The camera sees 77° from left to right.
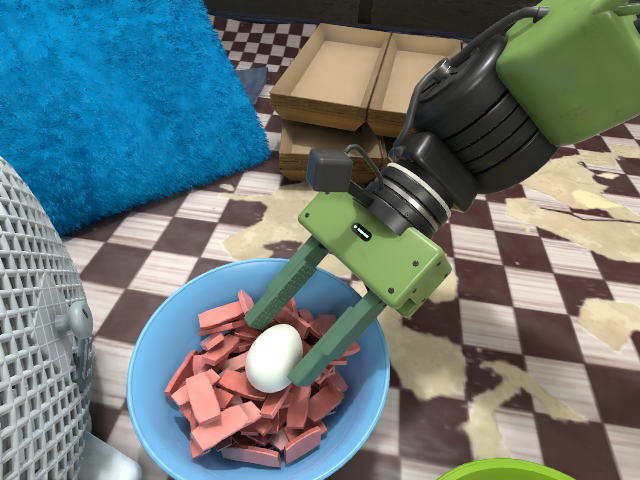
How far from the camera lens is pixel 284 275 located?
1.074 feet

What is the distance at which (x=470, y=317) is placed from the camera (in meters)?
0.437

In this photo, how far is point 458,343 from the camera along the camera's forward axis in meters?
0.414

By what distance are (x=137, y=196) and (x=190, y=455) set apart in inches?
13.46

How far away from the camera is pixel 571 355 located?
0.409m

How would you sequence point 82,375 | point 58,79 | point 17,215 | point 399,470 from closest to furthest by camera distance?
point 17,215 < point 82,375 < point 399,470 < point 58,79

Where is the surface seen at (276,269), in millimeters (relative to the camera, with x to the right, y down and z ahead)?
(-40, 27, 371)

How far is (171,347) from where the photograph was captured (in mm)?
335

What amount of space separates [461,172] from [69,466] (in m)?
0.315

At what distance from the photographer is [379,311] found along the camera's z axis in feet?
0.993

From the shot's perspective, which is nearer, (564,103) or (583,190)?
(564,103)

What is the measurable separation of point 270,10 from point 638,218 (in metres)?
0.894

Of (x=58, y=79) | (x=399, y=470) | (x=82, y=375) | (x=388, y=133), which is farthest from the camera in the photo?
(x=388, y=133)

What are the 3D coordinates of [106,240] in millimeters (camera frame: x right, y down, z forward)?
(-261, 1, 496)

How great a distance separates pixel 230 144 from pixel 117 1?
0.217 meters

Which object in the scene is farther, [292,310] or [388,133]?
[388,133]

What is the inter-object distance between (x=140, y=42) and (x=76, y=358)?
0.414 meters

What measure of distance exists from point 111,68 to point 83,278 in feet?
0.835

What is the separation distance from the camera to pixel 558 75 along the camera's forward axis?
0.778 feet

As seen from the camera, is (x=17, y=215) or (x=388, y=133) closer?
(x=17, y=215)

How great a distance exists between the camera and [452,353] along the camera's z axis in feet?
1.330

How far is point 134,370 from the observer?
0.956 feet

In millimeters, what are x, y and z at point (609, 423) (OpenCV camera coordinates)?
(259, 164, 362)
